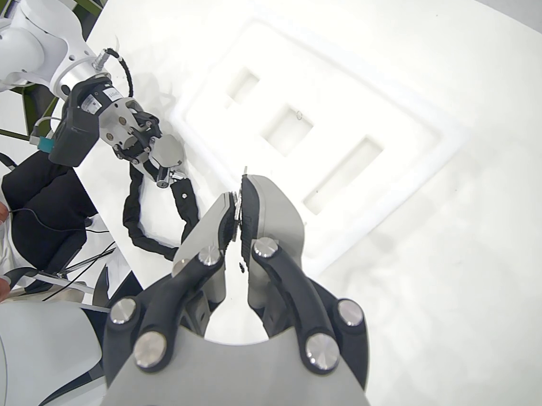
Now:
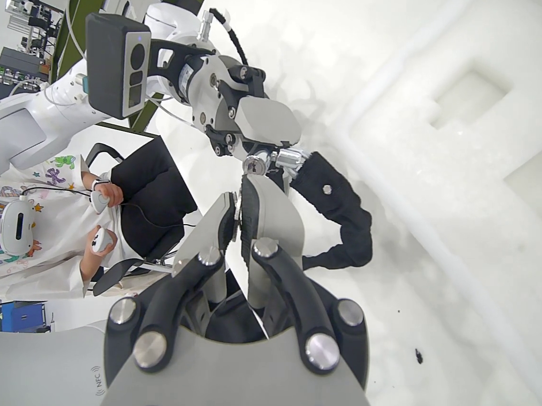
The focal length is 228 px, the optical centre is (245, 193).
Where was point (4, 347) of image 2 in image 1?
out of view
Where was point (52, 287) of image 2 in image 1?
out of view
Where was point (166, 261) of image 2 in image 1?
[69, 275]
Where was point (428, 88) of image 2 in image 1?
[225, 87]
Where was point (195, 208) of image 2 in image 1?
[95, 211]
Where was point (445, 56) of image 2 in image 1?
[232, 67]
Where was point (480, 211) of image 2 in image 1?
[251, 156]
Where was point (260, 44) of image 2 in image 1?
[139, 59]
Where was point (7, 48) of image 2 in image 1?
out of view
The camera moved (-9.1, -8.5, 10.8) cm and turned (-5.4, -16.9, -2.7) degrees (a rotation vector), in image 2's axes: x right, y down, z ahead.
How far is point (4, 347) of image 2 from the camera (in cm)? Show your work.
Same point in image 1: out of view, so can't triangulate
Depth by eye ≈ 26.3 cm
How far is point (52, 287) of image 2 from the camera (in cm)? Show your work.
Same point in image 1: out of view, so can't triangulate
Depth by eye ≈ 74.6 cm
